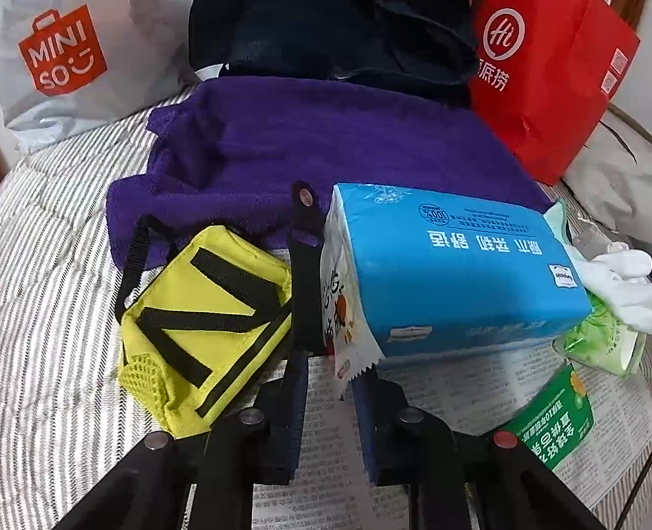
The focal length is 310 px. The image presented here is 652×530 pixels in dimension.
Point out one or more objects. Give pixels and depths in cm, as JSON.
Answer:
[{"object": "snack packet", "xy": [341, 325], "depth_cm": 13.2}, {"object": "newspaper", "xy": [333, 523], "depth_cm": 10.4}]

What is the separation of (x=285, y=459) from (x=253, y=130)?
0.275 metres

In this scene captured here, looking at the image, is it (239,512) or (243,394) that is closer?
(239,512)

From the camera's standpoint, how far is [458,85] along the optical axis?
0.283 meters

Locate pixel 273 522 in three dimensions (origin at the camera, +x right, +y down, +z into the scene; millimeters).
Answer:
(-23, 112, 101)

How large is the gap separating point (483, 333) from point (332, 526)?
0.113m

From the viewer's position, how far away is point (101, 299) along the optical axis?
154 mm

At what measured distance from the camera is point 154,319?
137 mm

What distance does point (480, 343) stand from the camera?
14.1 centimetres

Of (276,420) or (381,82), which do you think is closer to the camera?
(276,420)

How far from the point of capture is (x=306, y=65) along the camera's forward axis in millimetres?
295

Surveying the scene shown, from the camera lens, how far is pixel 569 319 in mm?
138

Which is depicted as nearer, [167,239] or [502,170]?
[167,239]

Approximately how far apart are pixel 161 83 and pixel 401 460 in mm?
415

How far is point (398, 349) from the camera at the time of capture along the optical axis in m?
0.128

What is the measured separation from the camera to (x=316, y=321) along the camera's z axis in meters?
0.154

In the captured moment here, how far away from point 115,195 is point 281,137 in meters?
0.163

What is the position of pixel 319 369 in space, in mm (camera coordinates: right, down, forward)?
(-4, 54, 153)
